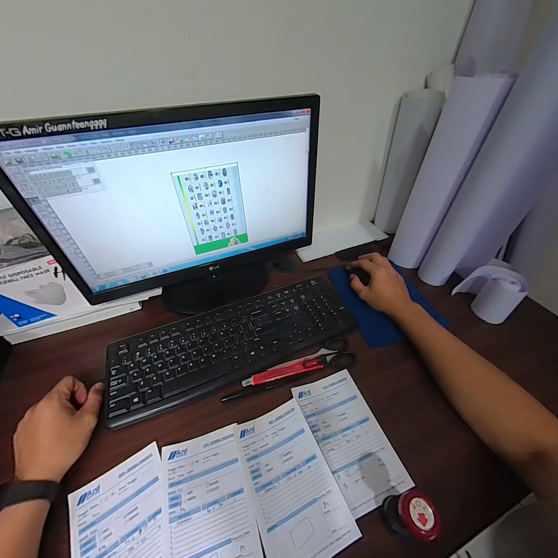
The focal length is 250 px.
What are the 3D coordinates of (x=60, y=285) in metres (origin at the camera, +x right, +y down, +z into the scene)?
(-0.374, 0.012, 0.427)

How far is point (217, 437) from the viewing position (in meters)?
0.356

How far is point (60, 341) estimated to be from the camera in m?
0.505

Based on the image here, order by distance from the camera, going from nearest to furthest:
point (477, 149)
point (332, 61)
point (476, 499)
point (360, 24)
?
point (476, 499), point (477, 149), point (360, 24), point (332, 61)

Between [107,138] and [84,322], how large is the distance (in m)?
0.359

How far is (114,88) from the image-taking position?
490mm

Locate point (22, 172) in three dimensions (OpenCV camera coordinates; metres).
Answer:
(-0.309, -0.129, 0.301)

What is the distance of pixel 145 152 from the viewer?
33.8cm

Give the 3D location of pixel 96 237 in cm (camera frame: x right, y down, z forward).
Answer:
(-27.8, -6.4, 38.1)

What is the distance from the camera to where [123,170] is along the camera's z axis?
34.0 centimetres

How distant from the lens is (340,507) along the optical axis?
0.298 metres

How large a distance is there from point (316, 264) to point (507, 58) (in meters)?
0.516

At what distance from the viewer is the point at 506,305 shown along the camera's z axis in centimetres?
47.0

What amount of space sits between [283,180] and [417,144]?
1.068ft

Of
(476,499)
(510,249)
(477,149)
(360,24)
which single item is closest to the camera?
(476,499)

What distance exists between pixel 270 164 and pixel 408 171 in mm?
361

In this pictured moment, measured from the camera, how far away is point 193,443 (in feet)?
1.149

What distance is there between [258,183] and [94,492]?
1.599 feet

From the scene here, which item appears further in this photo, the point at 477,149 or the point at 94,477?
the point at 477,149

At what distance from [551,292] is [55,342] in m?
1.363

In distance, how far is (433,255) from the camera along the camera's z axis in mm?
557

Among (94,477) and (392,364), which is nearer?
(94,477)

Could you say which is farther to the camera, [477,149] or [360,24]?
[360,24]
